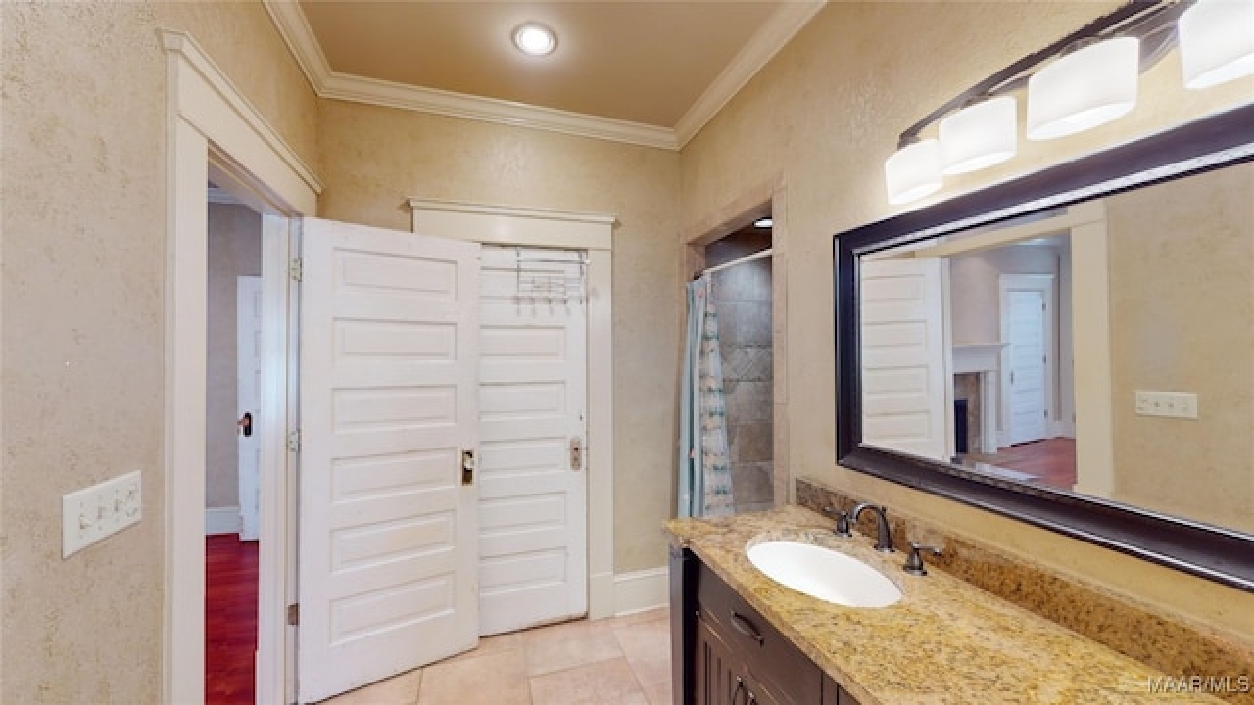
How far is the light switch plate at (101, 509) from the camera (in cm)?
92.9
